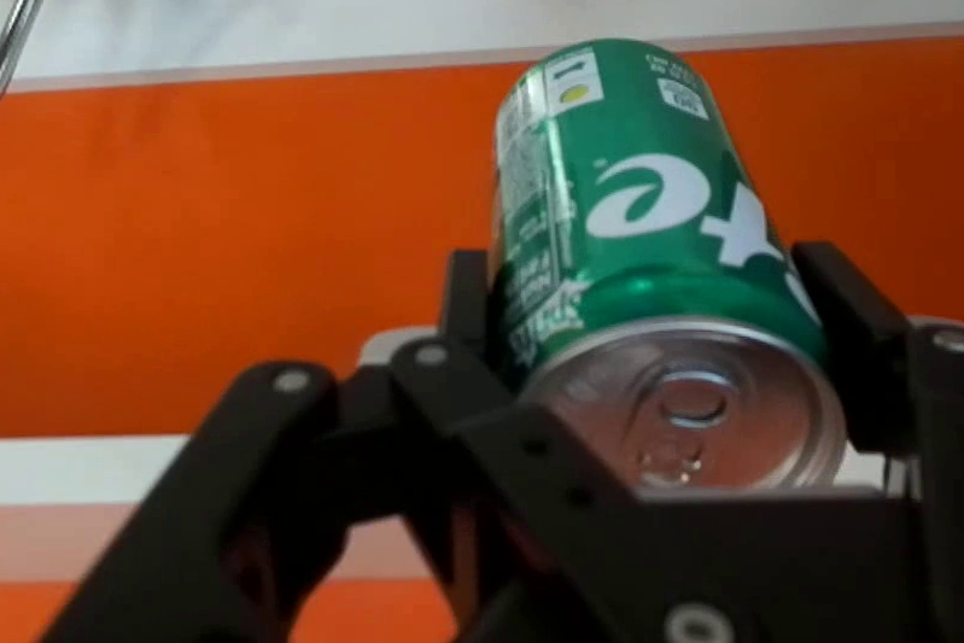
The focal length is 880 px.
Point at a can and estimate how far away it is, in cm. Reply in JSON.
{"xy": [660, 337], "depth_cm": 12.5}
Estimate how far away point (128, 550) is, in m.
0.088
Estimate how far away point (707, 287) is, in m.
0.128
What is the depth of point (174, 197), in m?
0.674
